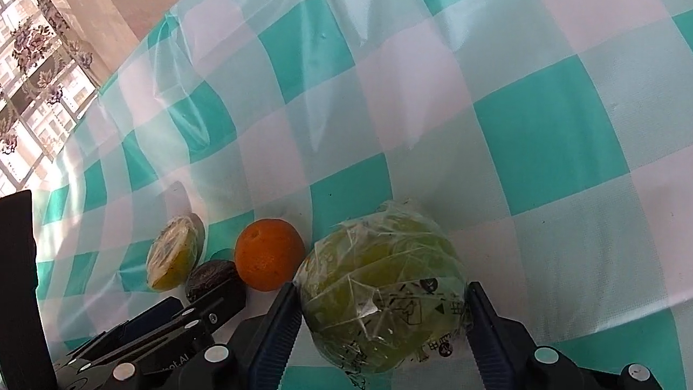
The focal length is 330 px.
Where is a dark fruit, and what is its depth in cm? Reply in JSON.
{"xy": [212, 277], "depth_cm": 18.2}
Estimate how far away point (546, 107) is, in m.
0.129
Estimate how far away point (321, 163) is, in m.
0.208
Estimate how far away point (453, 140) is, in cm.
15.7
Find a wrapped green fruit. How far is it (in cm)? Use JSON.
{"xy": [385, 308], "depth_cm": 9.0}
